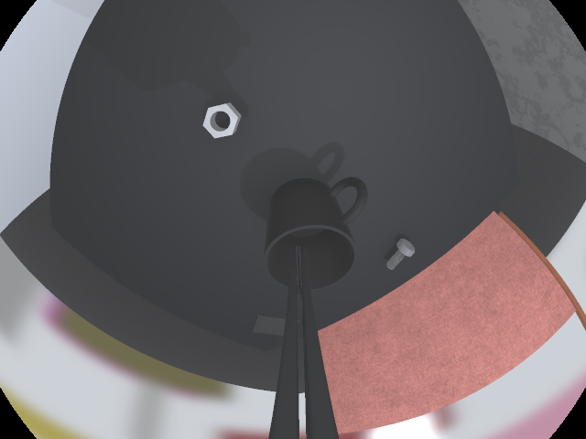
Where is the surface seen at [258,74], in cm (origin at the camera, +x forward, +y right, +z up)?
(17.0, -3.4, 14.2)

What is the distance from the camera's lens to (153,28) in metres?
0.121

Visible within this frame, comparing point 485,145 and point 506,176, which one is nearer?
point 485,145

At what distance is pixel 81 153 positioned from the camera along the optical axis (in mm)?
186

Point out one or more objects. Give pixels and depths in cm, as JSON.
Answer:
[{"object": "nut", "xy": [212, 123], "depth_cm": 18.6}, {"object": "bolt", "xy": [400, 253], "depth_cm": 29.0}]

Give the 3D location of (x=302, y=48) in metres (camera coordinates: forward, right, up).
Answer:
(0.155, 0.009, 0.165)

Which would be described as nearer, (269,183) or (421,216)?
(269,183)

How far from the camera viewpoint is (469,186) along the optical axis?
0.246 meters

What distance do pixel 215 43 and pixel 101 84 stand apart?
162mm

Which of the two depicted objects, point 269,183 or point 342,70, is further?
point 269,183

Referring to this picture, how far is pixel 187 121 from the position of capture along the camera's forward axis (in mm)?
190

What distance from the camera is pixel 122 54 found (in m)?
0.129

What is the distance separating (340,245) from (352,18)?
247 millimetres

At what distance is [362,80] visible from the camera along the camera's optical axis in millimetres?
174

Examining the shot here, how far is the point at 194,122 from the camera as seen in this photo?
0.192 metres

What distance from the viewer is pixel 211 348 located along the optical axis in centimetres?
212.5

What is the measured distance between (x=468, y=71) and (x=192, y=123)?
342mm

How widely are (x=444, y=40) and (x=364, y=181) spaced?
0.214 meters
